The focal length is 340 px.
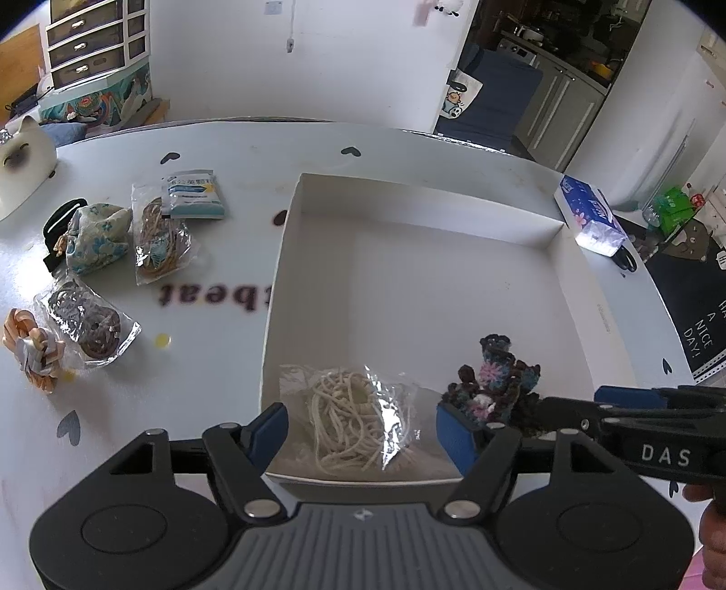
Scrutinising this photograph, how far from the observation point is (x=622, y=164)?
1.207m

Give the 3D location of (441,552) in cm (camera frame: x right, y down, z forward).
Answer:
(1.4, 3.8, 4.9)

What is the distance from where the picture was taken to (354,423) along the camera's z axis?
0.677ft

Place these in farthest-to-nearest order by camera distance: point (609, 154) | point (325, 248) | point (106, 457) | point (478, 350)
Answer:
point (609, 154), point (325, 248), point (478, 350), point (106, 457)

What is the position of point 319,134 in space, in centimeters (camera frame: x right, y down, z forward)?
(-6.3, -28.9, 43.5)

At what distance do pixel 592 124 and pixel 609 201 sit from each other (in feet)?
1.643

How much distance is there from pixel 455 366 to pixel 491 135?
1.434m

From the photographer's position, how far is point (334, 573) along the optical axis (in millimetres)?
44

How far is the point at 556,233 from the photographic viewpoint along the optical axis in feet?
1.171

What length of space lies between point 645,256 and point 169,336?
1.985m

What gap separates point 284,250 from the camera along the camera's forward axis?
0.250 m

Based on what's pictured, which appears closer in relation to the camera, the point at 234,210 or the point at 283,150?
the point at 234,210

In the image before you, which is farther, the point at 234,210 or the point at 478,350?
the point at 234,210

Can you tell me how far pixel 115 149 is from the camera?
1.206ft

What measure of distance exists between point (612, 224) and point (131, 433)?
1.991 ft

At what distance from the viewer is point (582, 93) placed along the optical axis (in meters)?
1.342

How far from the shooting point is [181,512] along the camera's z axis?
0.178ft

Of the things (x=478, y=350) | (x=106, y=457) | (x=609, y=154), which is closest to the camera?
(x=106, y=457)

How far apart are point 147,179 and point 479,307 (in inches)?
16.71

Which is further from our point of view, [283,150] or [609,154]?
[609,154]

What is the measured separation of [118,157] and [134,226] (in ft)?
0.711

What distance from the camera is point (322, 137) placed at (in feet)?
1.411

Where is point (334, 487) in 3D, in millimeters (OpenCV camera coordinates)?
(-19, 104, 208)
